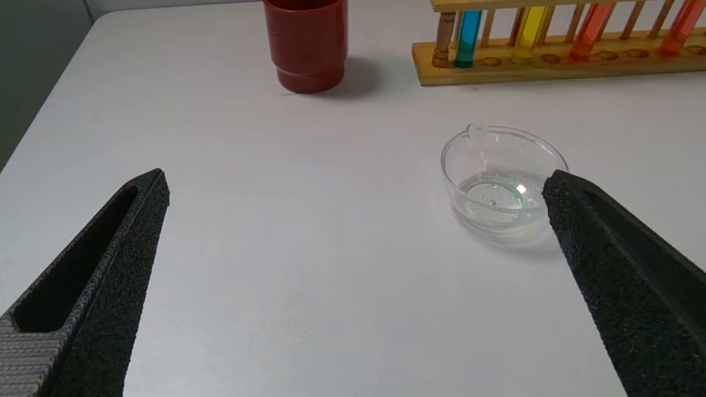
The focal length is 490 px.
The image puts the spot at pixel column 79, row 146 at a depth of 43.2 centimeters.
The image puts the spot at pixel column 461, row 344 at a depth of 30.5 centimeters.
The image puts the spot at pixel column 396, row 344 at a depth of 30.4 centimeters.
